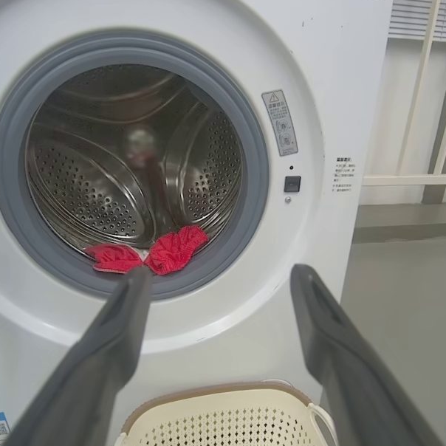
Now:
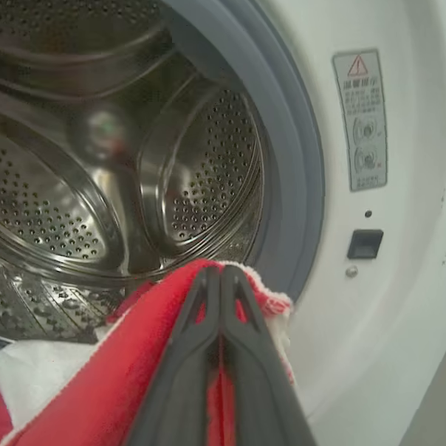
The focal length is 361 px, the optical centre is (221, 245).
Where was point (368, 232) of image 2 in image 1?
[293, 177]
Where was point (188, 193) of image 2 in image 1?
[199, 184]
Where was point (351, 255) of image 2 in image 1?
[286, 190]
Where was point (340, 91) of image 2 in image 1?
[267, 109]
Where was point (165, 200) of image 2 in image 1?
[182, 190]
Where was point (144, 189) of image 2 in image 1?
[168, 181]
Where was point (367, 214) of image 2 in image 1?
[291, 167]
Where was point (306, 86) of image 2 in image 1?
[251, 108]
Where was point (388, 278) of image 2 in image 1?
[309, 202]
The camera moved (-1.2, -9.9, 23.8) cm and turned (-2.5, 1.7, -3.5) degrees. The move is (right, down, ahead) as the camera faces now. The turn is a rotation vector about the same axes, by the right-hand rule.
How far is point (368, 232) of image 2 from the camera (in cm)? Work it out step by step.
In image 1: (293, 177)
Lens distortion: small
With the camera's turn undone = (293, 177) rotated by (2.5, -1.7, 3.5) degrees = (287, 165)
Disparity in x = 287 - 368 = -81 px
Pixels from centre = 287 - 221 = 66 px
Depth = (focal length · move right - pixels from centre · move ahead) / disparity = (361 · (-1.2) - 66 · 23.8) / (-81) = (-433.2 - 1570.8) / (-81) = -2004 / (-81) = 24.7 cm
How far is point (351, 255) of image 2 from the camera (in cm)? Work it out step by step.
In image 1: (286, 190)
Lens distortion: small
With the camera's turn undone = (286, 190) rotated by (2.5, -1.7, 3.5) degrees = (279, 178)
Disparity in y = 178 - 255 = -77 px
Pixels from centre = 178 - 245 = -67 px
Depth = (focal length · move down - pixels from centre · move ahead) / disparity = (361 · (-9.9) - (-67) · 23.8) / (-77) = (-3573.9 - (-1594.6)) / (-77) = -1979.3 / (-77) = 25.7 cm
